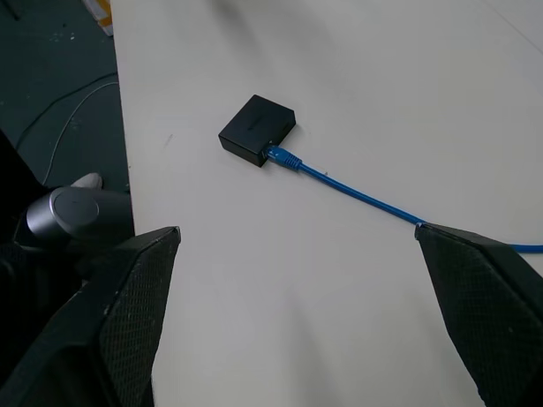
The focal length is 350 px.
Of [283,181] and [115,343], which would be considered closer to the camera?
[115,343]

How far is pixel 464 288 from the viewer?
0.258 feet

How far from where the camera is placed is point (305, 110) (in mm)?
306

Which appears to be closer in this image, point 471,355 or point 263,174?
point 471,355

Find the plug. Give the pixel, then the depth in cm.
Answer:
(281, 158), 27.3 cm

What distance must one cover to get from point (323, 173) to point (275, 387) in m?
0.15

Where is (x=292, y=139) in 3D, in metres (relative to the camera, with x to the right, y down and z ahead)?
(0.018, -0.053, 0.293)

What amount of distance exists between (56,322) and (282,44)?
13.78 inches

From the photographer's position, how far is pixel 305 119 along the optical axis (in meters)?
0.30

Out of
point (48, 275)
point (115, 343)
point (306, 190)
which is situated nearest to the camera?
point (115, 343)

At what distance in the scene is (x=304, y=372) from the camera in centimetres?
20.4

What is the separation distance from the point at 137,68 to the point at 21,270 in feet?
0.82

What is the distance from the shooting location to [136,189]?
0.30 meters

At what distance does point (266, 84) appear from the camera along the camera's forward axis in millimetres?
328

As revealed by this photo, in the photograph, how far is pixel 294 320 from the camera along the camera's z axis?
0.725 ft

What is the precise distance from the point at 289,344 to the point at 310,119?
0.18m

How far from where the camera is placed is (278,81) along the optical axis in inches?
12.88

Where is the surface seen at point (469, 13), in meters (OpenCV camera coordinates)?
(0.189, -0.182, 0.335)
